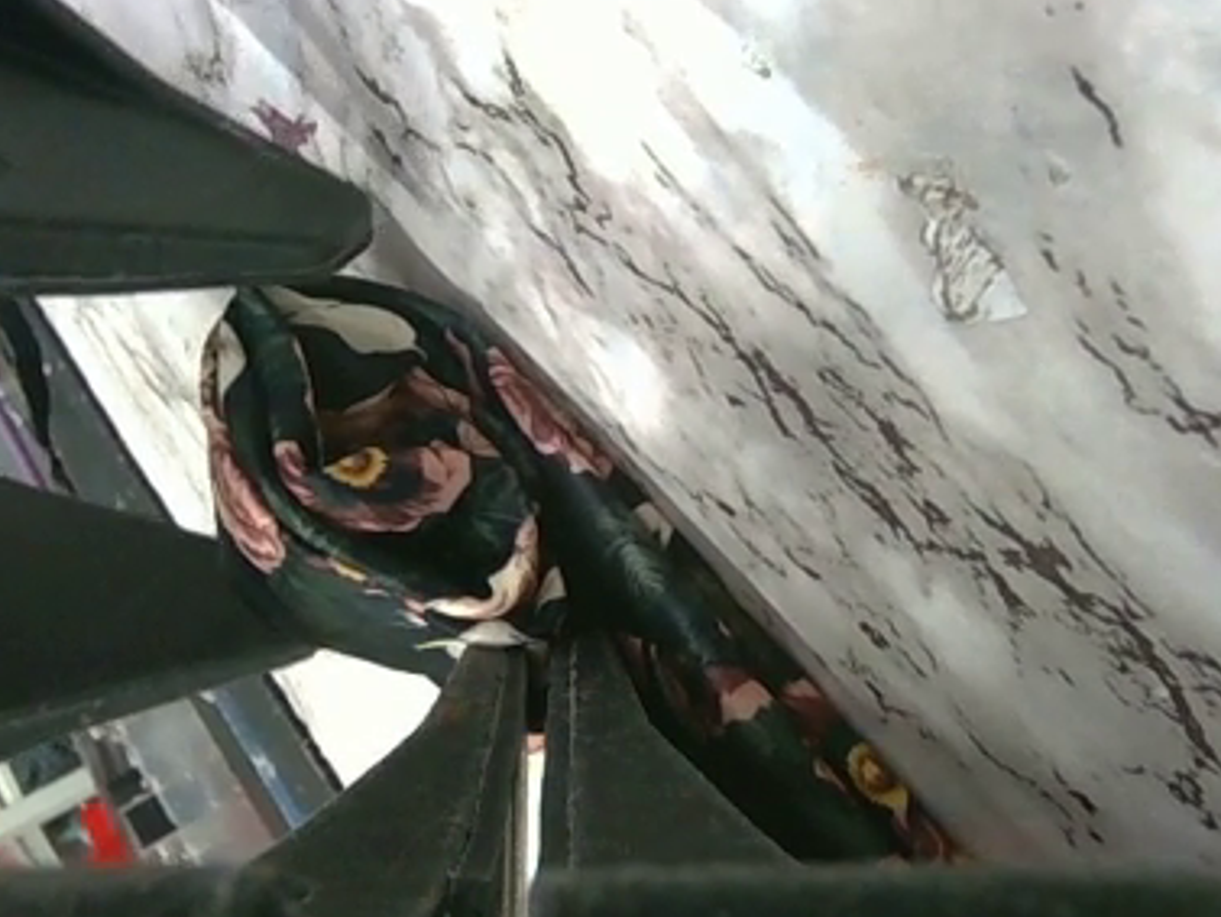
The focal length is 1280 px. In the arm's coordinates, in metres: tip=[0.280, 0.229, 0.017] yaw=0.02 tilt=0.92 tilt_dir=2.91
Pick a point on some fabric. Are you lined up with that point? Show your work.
Fabric: at (416, 507)
Going straight down, the gripper lands at: (611, 609)
Gap right in the picture ≈ -0.008 m
Gap up in the picture ≈ 0.022 m
Picture right, in the arm's axes = (cos(yaw), sin(yaw)) = (cos(0.02), sin(0.02)) = (1.000, 0.020)
Picture up, in the arm's axes = (-sin(yaw), cos(yaw)) = (-0.020, 1.000)
Move = gap right × picture right + gap up × picture up = -0.008 × (1.000, 0.020) + 0.022 × (-0.020, 1.000) = (-0.008, 0.022) m
Goal = tip + move = (0.280, 0.229) + (-0.008, 0.022) = (0.272, 0.251) m
Length of the move = √((-0.008)² + 0.022²) = 0.023 m
Lined up (within 0.02 m)? 0.023 ≥ 0.02, so no
